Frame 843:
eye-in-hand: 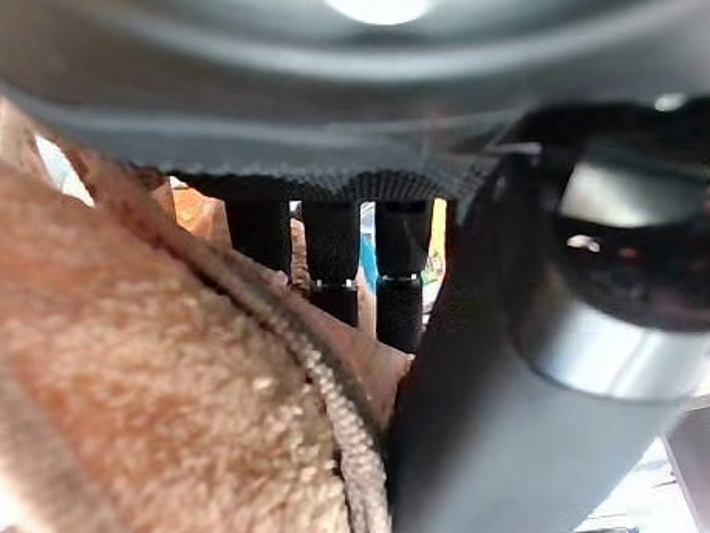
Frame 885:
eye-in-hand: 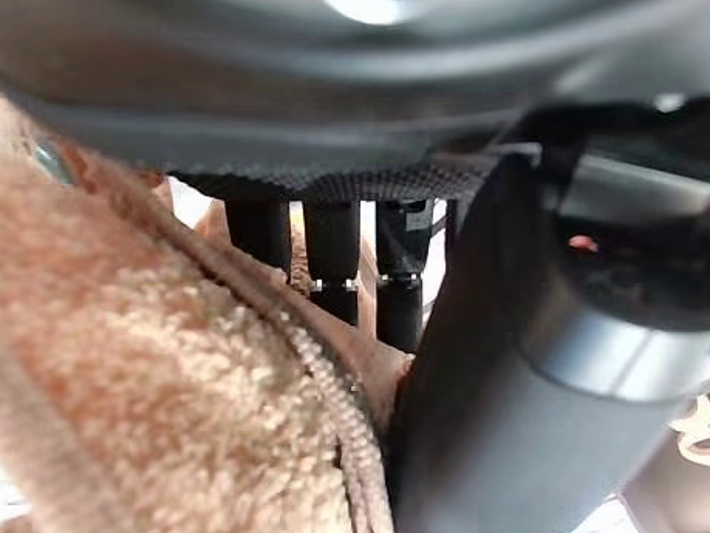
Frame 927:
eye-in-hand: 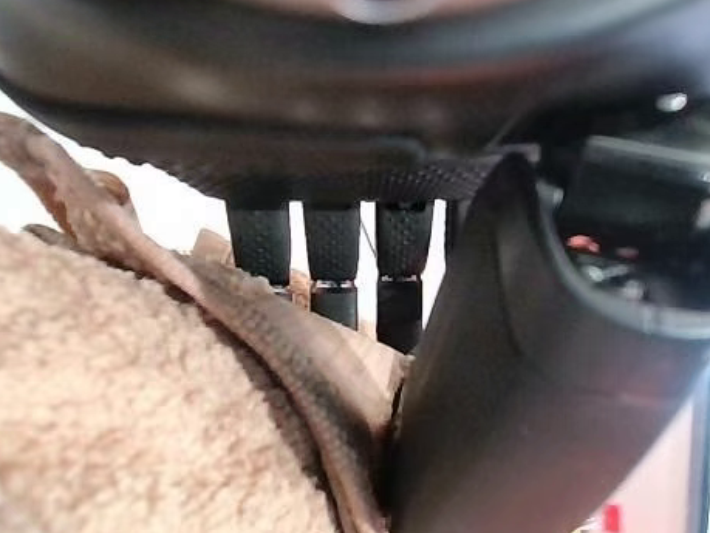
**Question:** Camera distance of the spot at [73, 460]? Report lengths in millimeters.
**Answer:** approx. 59 millimeters

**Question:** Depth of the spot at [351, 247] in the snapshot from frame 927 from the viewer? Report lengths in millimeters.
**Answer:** approx. 127 millimeters

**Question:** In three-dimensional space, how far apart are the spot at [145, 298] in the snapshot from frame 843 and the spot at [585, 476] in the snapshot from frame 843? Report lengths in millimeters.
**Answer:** approx. 72 millimeters

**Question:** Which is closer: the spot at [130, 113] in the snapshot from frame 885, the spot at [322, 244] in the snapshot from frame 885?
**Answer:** the spot at [130, 113] in the snapshot from frame 885

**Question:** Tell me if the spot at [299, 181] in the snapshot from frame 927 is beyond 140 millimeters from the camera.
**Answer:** no

